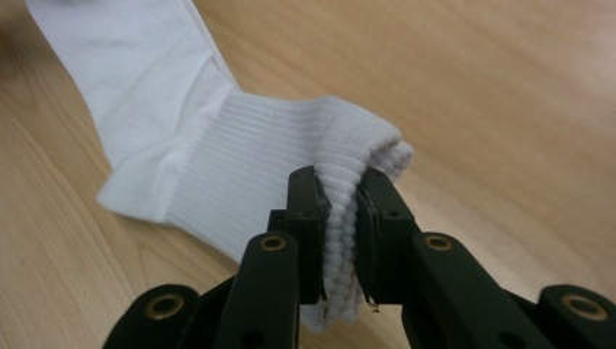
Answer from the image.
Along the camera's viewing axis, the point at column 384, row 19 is 199 millimeters out.
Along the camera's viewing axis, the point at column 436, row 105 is 169 millimeters out.
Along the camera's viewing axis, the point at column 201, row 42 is 208 millimeters out.
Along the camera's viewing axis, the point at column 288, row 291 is 56 millimeters out.
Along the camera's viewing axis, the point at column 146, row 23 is 213 millimeters out.
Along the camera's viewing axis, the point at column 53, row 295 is 161 millimeters out.
